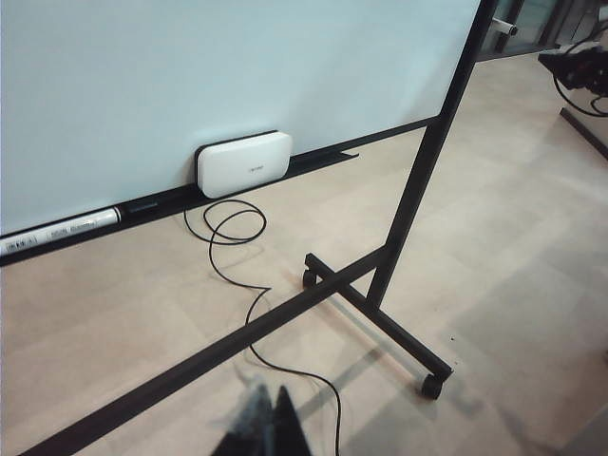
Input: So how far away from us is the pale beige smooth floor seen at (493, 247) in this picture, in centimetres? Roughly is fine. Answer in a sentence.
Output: Looking through the camera, the pale beige smooth floor seen at (493, 247) is about 171 cm away.
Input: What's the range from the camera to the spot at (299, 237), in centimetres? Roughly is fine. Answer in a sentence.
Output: The distance from the camera to the spot at (299, 237) is 157 cm.
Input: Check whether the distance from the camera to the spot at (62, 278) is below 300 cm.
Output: yes
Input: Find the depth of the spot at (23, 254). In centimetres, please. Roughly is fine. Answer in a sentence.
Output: The spot at (23, 254) sits 39 cm from the camera.
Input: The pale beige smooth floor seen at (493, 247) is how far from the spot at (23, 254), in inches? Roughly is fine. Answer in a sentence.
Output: The distance separating the spot at (23, 254) and the pale beige smooth floor seen at (493, 247) is roughly 65 in.
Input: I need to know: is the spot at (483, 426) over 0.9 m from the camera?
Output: yes
